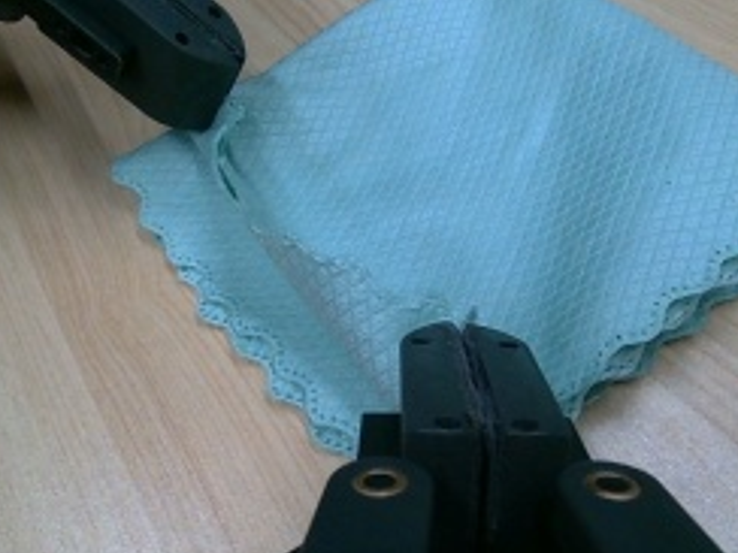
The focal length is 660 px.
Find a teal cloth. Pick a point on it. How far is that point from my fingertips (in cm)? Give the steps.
Where the fingertips would meet: pixel (456, 397), depth ≈ 11.2 cm
Teal cloth: pixel (497, 164), depth ≈ 14.3 cm
Forward = object depth - fingertip depth = 14.3 - 11.2 = 3.1 cm
Right of the fingertips ≈ 1.1 cm
Down from the fingertips ≈ -4.9 cm
Straight-line distance = √(forward² + right² + down²) = √(3.1² + 1.1² + (-4.9)²) = 5.9 cm
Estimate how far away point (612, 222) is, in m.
0.124
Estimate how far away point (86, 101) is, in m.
0.192
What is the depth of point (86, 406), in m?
0.135
